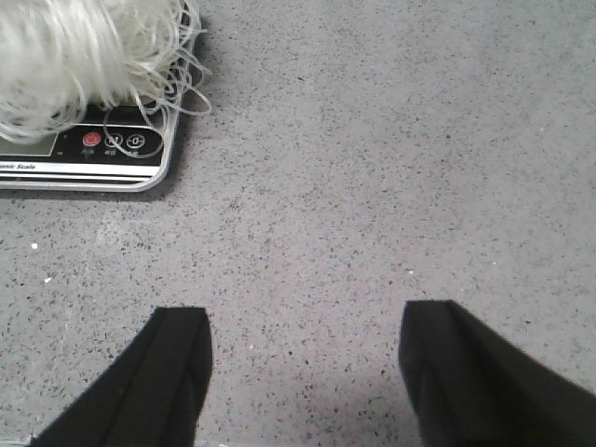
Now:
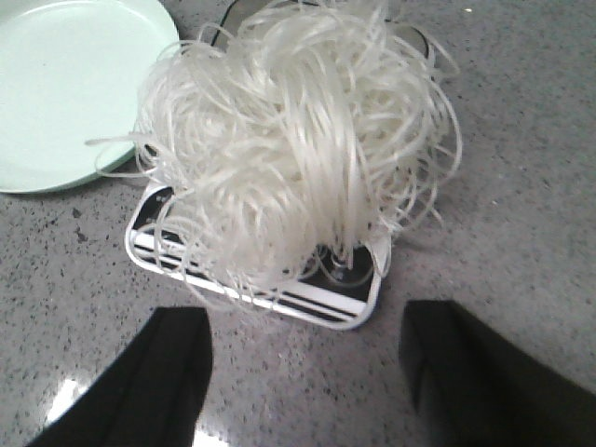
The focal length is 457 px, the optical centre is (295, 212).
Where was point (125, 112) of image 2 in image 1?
out of view
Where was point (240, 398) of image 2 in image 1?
[62, 269]
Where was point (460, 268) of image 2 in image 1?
[242, 143]
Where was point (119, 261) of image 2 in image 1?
out of view
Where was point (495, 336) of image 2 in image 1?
on the gripper
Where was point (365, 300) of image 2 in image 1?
[158, 164]
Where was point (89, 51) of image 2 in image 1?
out of view
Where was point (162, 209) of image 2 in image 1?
out of view
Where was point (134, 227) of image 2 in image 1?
out of view
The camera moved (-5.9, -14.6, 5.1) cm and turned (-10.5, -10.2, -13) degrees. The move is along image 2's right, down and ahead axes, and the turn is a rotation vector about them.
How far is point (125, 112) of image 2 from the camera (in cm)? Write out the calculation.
Match in image 1: out of view, so can't triangulate
Estimated depth ~ 31.5 cm
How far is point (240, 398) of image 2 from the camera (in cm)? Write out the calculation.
Match in image 1: (62, 269)
Lens distortion: small
Corrected for the turn = (62, 269) rotated by (10.5, 10.2, 13) degrees = (159, 143)
Disparity in y = 143 - 398 = -255 px
Pixels from centre = 143 - 212 = -69 px
Depth = (focal length * move down - pixels from centre * move ahead) / disparity = (457 * (-14.6) - (-69) * 5.1) / (-255) = (-6672.2 - (-351.9)) / (-255) = -6320.3 / (-255) = 24.8 cm
